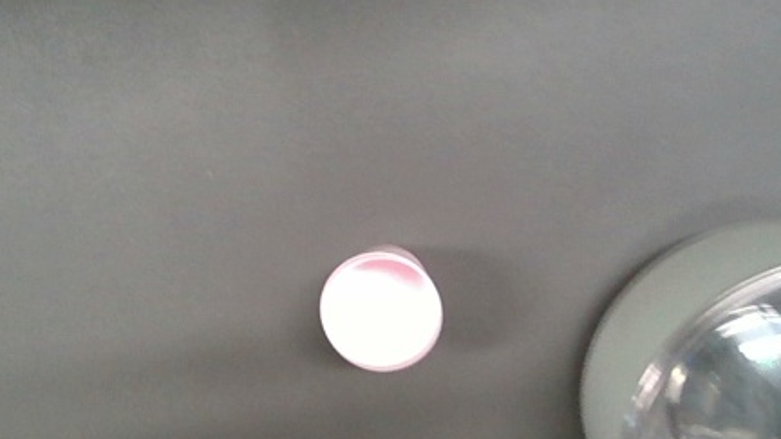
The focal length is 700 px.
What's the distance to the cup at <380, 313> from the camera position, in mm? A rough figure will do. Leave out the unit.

450

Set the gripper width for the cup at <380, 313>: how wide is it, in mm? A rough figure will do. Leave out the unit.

78

